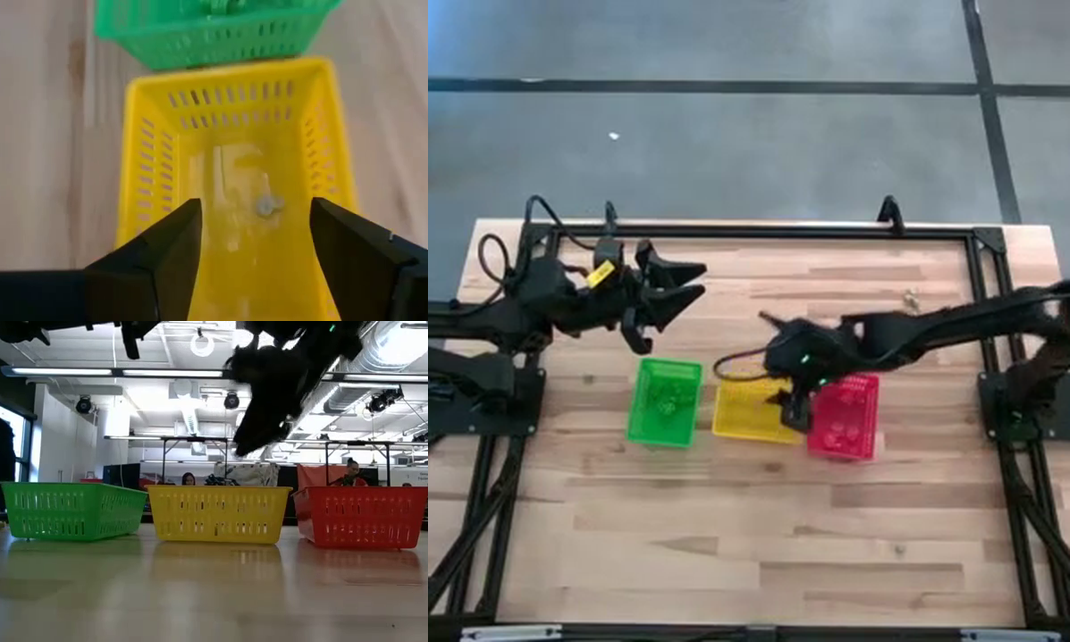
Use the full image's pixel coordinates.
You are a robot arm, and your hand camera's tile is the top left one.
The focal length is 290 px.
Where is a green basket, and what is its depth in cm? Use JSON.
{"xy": [211, 36], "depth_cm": 18.3}
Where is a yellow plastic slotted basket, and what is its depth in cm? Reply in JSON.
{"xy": [149, 169], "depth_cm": 16.8}
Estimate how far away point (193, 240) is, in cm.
8.9
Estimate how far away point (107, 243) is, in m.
0.20
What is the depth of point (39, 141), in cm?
22.7
